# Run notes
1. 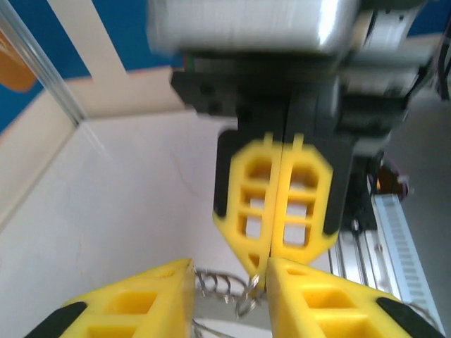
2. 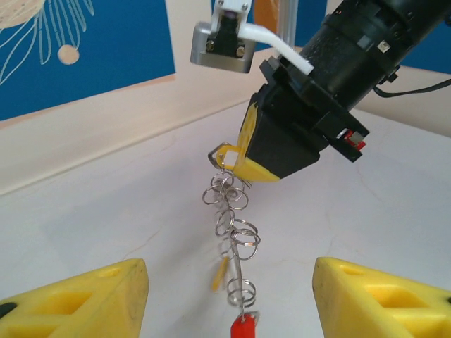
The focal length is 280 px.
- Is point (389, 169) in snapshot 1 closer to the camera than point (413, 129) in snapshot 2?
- yes
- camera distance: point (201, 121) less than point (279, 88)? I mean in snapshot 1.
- no
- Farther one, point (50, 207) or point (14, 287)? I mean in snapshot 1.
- point (50, 207)
